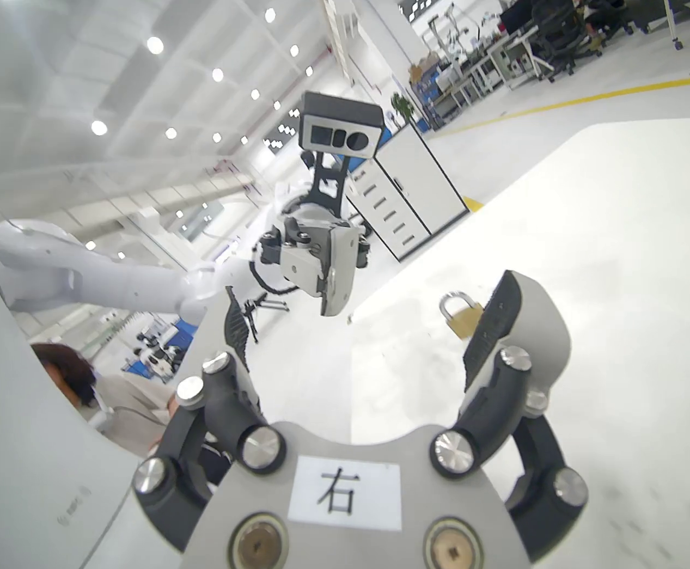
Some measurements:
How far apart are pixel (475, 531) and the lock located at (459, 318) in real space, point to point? 29.3 cm
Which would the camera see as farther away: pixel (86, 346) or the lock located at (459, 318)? pixel (86, 346)
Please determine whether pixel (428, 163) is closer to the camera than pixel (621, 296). no
